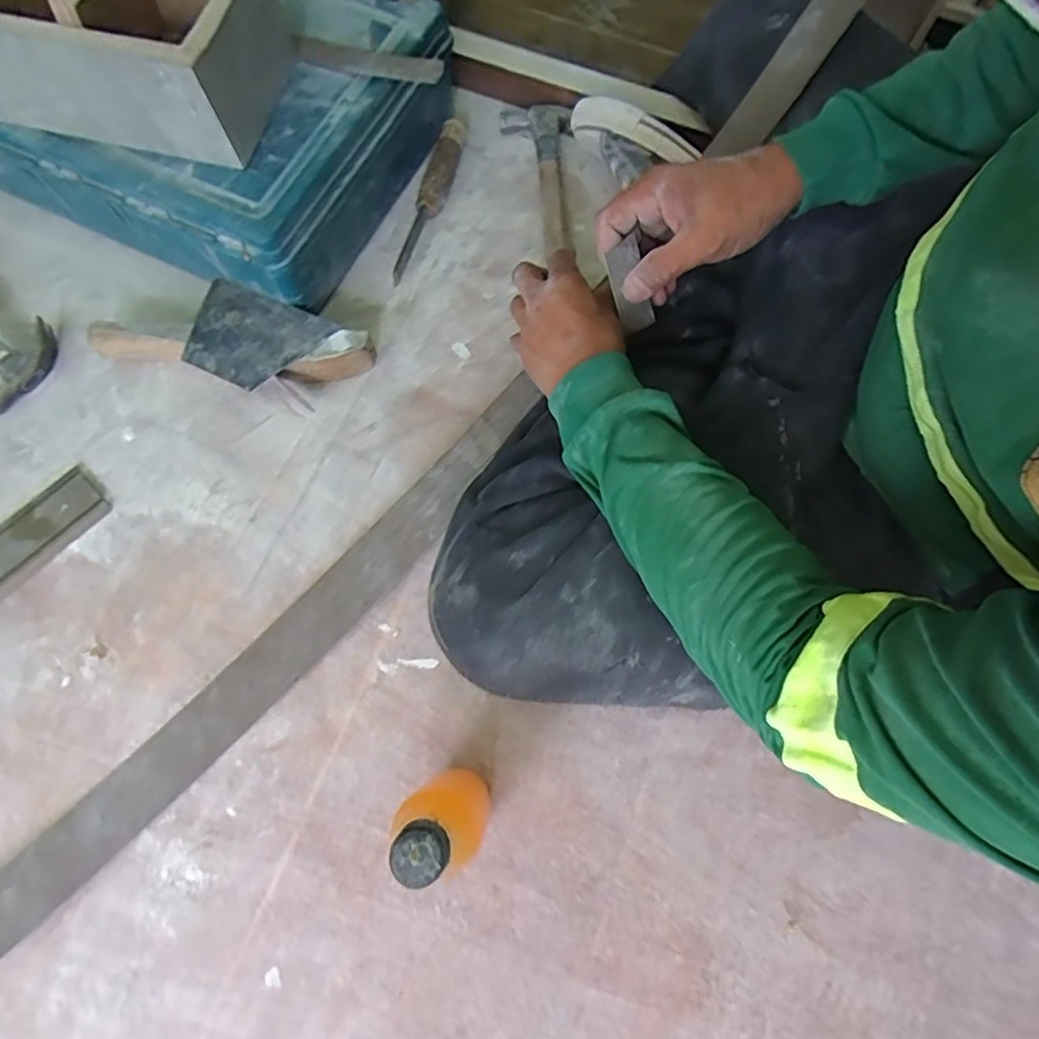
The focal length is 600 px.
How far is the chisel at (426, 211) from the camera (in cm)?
63.9
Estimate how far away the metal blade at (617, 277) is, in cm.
47.0
